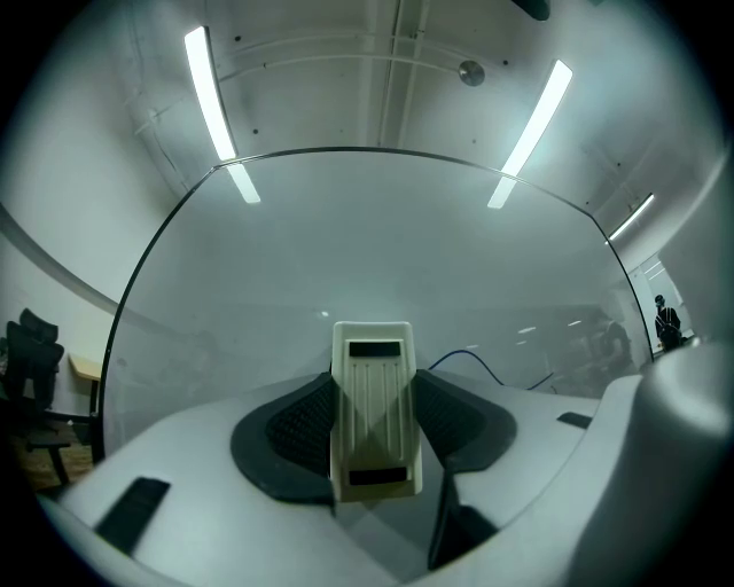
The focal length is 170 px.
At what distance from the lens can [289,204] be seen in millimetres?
221

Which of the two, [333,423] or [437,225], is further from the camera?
[437,225]

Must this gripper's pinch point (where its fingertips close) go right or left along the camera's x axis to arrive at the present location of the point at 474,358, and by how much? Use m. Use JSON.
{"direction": "right", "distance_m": 0.087}

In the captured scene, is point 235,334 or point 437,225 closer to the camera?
point 235,334

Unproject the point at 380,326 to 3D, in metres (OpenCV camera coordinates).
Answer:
(0.007, 0.020, 0.099)

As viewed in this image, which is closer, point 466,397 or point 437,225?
point 466,397

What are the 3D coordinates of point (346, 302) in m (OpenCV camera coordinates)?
(-0.019, 0.010, 0.156)

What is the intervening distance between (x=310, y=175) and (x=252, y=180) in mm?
119

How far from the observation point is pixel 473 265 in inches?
7.16

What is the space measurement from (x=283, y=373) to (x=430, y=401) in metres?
0.11

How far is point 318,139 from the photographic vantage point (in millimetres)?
1582

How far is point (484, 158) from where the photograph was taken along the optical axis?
1776 mm

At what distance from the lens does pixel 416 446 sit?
8.2cm

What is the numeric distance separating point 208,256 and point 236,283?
8.1cm

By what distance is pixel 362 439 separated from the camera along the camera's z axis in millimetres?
83

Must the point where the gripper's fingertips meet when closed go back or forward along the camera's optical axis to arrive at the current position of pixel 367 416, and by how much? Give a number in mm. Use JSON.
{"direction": "back", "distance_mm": 23}

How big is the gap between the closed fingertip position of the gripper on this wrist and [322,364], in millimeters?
50

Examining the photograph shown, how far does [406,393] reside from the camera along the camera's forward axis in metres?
0.09

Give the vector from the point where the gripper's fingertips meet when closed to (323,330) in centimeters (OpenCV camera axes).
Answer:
(-4.6, -2.0, 3.4)

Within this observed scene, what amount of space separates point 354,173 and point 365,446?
347 millimetres

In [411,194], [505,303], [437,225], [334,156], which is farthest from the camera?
[334,156]

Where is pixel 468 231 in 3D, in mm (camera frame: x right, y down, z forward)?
(136, -82, 208)

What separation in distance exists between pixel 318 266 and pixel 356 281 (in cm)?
4.3

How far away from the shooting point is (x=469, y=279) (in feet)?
0.57

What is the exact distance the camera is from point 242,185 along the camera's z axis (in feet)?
0.84

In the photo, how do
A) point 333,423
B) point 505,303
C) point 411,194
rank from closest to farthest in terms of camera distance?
point 333,423 < point 505,303 < point 411,194

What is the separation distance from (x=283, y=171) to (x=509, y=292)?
41.1 centimetres
